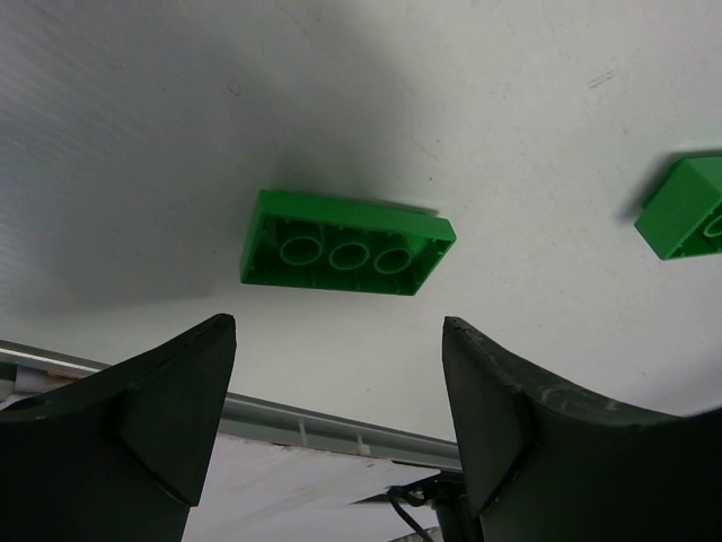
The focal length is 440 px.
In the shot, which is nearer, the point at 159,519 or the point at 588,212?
the point at 159,519

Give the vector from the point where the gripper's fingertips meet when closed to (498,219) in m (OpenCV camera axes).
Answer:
(0.058, -0.037, 0.011)

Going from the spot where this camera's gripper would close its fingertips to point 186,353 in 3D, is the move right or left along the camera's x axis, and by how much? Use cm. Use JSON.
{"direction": "left", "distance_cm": 3.5}

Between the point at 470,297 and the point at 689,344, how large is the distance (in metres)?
0.216

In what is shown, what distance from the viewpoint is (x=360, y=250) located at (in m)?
0.146

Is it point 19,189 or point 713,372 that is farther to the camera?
point 713,372

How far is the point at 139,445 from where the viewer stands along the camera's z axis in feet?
0.277

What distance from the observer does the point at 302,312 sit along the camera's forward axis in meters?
0.182

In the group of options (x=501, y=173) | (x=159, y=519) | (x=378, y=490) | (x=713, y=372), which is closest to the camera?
(x=159, y=519)

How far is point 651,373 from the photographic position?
0.340 metres

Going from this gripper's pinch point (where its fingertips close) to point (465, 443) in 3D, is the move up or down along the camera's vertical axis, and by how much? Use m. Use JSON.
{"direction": "down", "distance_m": 0.028}

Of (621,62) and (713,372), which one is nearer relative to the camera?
(621,62)

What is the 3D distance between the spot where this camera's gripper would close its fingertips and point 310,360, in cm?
7.4

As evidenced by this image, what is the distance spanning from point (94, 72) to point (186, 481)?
97 mm

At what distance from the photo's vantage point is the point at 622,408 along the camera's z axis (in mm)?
74

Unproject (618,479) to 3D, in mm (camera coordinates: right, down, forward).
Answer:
(32, 24, 52)

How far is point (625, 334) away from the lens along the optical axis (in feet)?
0.885

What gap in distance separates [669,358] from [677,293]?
11.4 centimetres

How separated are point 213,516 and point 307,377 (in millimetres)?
275

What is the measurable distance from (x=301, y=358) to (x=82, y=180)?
0.126m

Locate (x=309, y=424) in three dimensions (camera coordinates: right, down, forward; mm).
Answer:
(-30, 103, 305)

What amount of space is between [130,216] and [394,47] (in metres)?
0.086

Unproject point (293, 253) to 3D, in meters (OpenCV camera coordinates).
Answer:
(-0.018, -0.007, 0.139)

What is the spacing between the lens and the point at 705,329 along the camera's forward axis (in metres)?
0.288

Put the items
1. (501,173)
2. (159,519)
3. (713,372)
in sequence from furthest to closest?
(713,372), (501,173), (159,519)

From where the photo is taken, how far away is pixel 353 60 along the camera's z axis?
10.4 centimetres

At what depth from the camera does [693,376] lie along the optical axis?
1.211 feet
